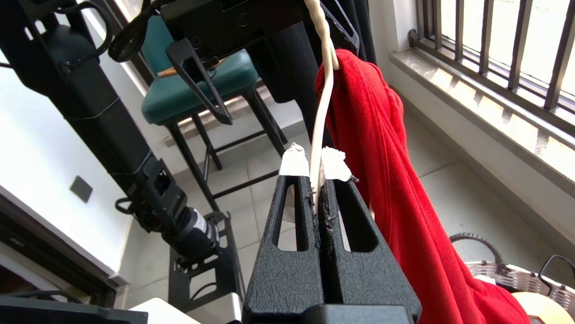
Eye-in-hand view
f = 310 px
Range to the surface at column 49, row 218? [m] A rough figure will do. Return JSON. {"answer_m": 1.08}
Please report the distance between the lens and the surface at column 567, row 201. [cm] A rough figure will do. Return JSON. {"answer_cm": 77}
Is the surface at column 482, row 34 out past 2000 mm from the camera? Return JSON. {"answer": false}
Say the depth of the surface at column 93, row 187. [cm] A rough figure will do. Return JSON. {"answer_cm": 136}
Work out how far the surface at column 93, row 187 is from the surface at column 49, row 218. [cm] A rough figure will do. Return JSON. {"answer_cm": 29}
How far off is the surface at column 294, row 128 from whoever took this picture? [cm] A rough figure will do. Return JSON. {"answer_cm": 175}
